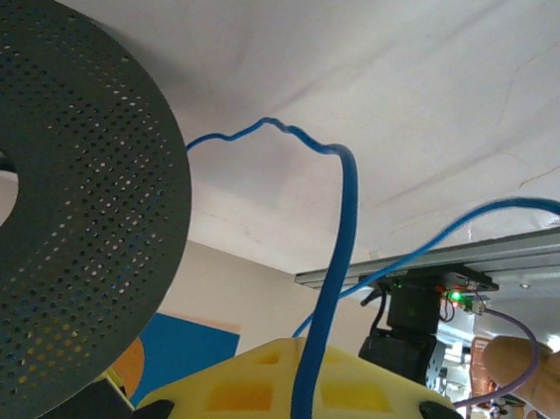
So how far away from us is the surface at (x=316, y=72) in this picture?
Close to 0.185 metres.
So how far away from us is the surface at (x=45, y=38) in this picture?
Close to 0.174 metres.
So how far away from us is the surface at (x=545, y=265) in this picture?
Close to 0.338 metres.
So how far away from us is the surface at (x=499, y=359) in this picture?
Close to 0.659 metres.
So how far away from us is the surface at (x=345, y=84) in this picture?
Close to 0.187 metres.
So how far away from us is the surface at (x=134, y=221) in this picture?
Close to 0.168 metres.
